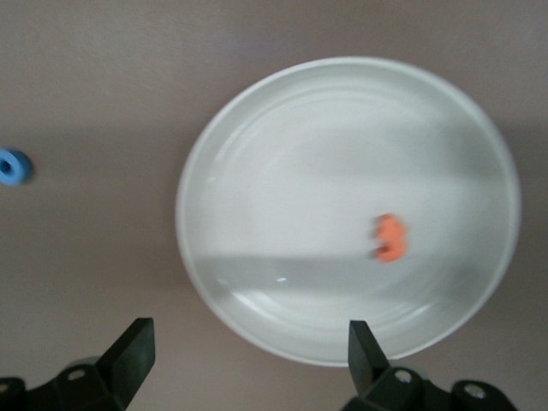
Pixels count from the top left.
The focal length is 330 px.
Calculate the end-effector-frame translation, excluding approach, that aligns the gripper with the plate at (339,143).
A) 4.9 centimetres left and 9.3 centimetres down
B) 4.9 centimetres left and 9.3 centimetres up
C) 4.9 centimetres right and 9.3 centimetres down
D) 4.9 centimetres right and 9.3 centimetres up
D
Question for the scene: gripper goes 3 centimetres ahead in its facing direction — is the plate still beyond it?
A) No
B) Yes
B
